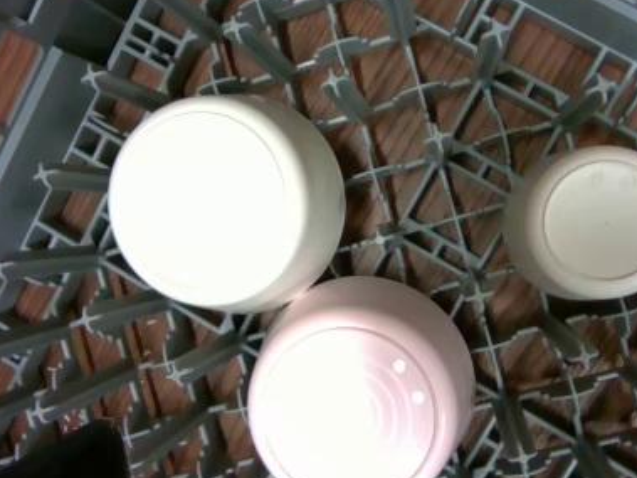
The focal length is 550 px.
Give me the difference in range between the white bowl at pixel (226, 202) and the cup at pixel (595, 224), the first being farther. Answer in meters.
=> The gap is 0.066 metres.
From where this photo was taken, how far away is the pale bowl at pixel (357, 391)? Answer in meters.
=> Around 0.242 metres.
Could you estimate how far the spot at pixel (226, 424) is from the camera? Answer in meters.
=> It's roughly 0.363 metres from the lens.
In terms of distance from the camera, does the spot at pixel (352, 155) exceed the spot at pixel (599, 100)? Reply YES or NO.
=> YES
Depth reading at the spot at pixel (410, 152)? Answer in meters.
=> It's roughly 0.327 metres from the lens.
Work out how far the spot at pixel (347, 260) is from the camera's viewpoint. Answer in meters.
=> 0.334 metres from the camera.
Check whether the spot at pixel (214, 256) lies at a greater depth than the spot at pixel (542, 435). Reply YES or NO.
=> NO
